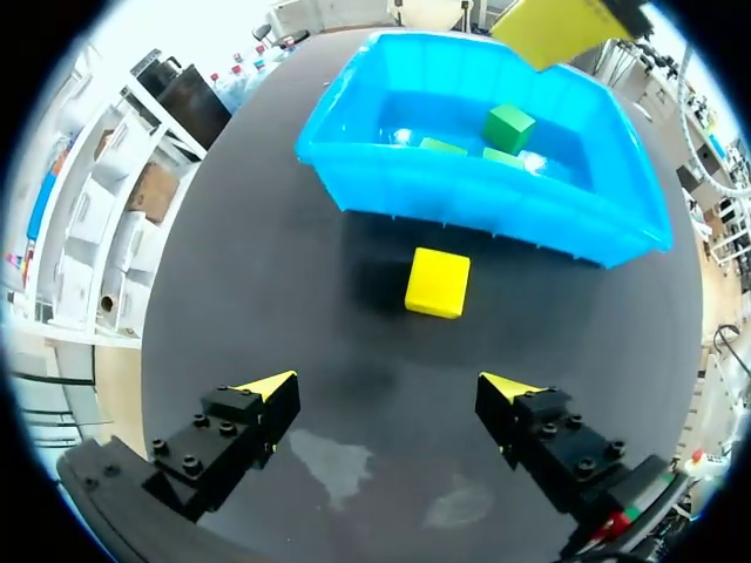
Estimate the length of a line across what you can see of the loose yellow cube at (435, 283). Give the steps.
True size ≈ 3.1 cm
Endpoints: (408, 278), (466, 289)
Size in pixels = √((466 - 408)² + (289 - 278)²) = 59 px
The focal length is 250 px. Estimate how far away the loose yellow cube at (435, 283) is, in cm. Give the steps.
Depth = focal length × true size / size in pixels = 250 × 3.1 / 59 = 13.1 cm
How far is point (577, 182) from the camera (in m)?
0.155
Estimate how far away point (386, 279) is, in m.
0.160
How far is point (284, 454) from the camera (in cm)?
14.1
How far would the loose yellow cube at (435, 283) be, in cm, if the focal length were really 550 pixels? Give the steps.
Depth = focal length × true size / size in pixels = 550 × 3.1 / 59 = 28.9 cm
